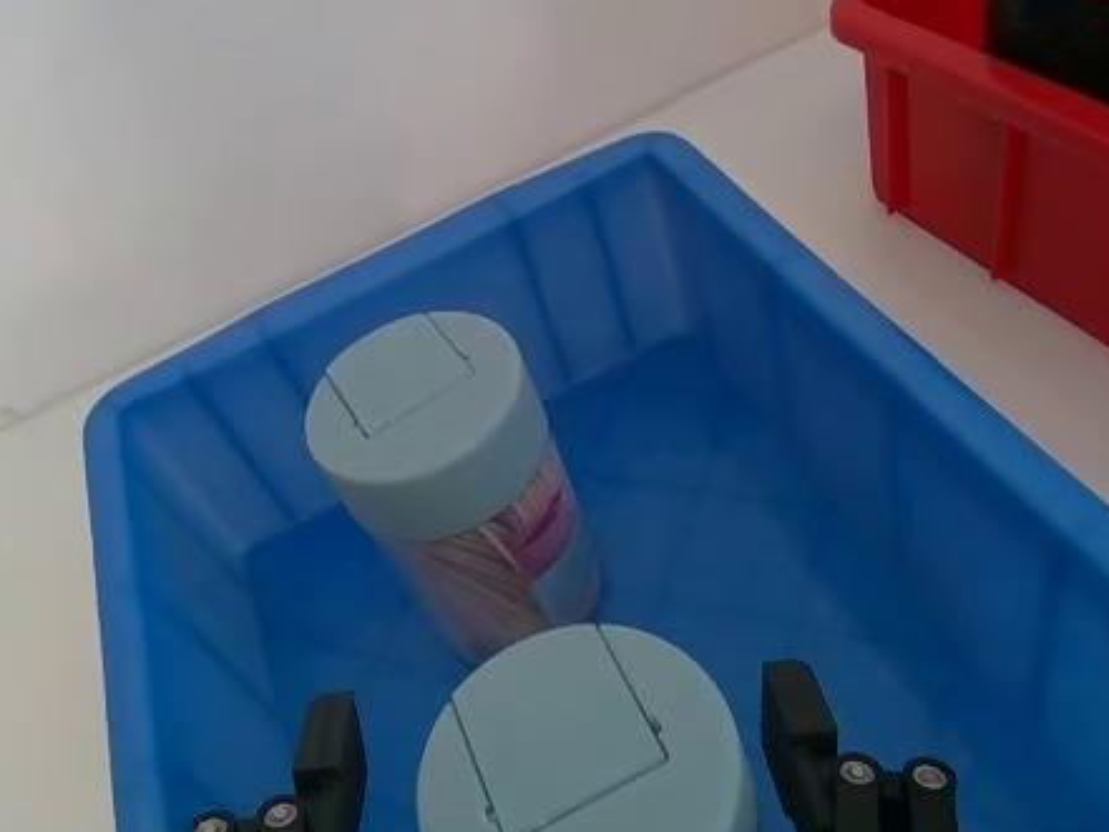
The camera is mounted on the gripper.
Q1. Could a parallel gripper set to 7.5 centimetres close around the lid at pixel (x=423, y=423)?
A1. yes

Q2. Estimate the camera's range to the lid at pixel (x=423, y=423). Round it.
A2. roughly 20 centimetres

